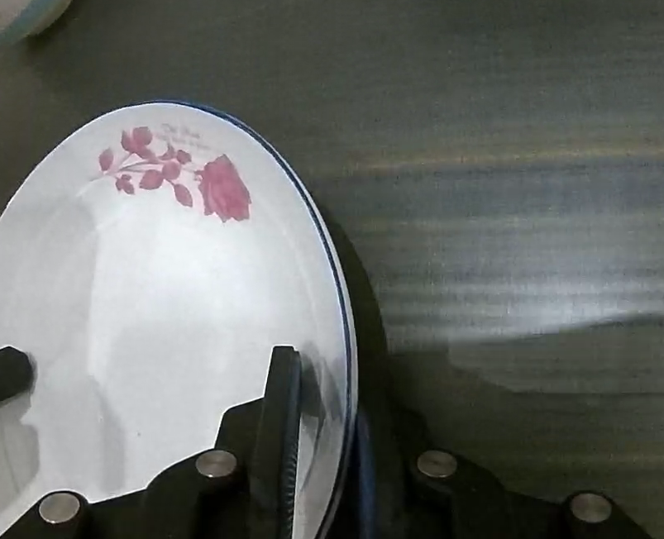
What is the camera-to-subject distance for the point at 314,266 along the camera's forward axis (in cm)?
12.4

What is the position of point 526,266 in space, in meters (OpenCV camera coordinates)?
(0.047, 0.000, 0.117)

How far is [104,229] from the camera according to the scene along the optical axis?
0.542 feet

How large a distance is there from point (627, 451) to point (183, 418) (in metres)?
0.121

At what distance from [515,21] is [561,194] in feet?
0.188

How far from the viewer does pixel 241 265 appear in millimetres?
141

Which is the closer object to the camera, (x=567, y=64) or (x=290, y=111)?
(x=567, y=64)

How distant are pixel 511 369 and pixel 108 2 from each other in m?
0.259

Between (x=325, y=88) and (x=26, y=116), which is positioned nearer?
(x=325, y=88)

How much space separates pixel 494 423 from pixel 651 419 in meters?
0.038

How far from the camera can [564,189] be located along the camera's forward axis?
117mm

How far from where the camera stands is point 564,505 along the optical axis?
0.224 feet

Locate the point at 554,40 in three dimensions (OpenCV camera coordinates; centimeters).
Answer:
(6.5, -6.5, 12.6)

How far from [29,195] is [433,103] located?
0.481 feet

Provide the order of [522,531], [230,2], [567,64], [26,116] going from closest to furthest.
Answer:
[522,531] < [567,64] < [230,2] < [26,116]

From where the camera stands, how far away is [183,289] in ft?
0.495

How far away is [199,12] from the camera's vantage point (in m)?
0.190

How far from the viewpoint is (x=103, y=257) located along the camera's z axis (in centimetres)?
16.5

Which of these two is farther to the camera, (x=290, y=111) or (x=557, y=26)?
(x=290, y=111)

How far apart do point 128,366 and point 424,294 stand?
9.8cm

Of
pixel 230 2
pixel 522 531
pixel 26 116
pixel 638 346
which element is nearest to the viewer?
pixel 522 531

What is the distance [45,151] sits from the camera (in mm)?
213

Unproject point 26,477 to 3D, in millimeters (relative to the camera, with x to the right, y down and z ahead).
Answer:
(-110, 78, 151)
